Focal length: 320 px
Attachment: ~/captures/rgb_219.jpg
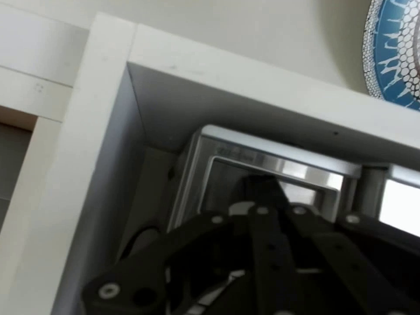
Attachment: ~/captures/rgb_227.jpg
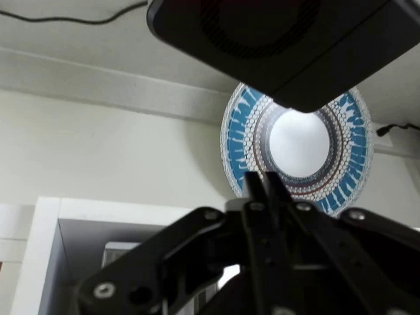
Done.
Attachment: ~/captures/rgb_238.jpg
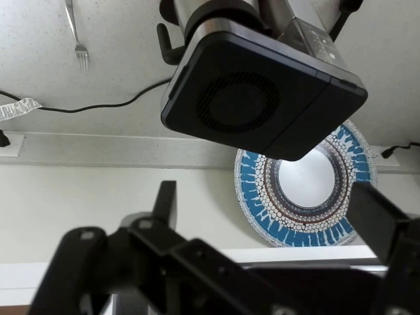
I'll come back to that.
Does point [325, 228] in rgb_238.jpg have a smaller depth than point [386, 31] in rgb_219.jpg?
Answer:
No
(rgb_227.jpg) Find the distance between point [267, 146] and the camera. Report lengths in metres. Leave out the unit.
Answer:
0.787
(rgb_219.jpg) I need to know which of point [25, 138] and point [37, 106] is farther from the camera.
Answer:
point [25, 138]
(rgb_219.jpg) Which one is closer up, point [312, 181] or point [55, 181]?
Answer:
point [55, 181]
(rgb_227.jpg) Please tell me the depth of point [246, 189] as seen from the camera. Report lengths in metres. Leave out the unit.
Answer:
0.149
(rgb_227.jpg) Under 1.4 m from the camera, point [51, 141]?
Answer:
Yes
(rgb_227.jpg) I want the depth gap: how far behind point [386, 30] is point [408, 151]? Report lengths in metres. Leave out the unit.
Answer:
0.728
